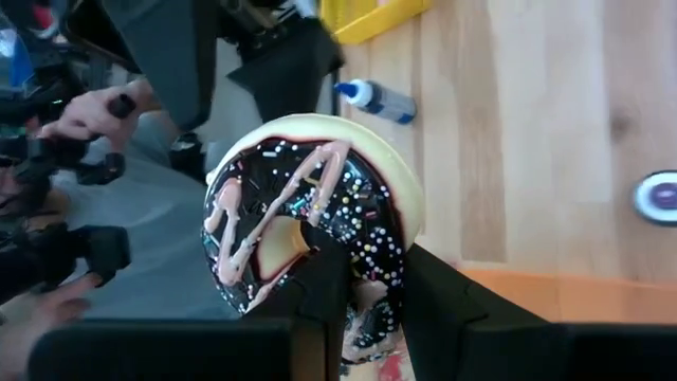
Q1. What's the depth of the surface at <603, 294> in this frame, in m?
A1. 0.281 m

Q2. Depth estimate for the chocolate-iced doughnut at pixel <312, 212>, please. Give it in m.
A2. 0.094 m

Q3. which one closer to camera, the surface at <485, 155> or the surface at <264, 150>?
A3. The surface at <264, 150>

Q4. How far off is the surface at <253, 217> from whoever took this picture, in m?
A4. 0.102 m

Q5. Checking: how far is the surface at <239, 237> from the chocolate-iced doughnut at pixel <312, 212>, in m?
A5. 0.026 m

Q6. Can you tell how far the surface at <642, 196> is from the camera, in m?
A6. 0.199 m

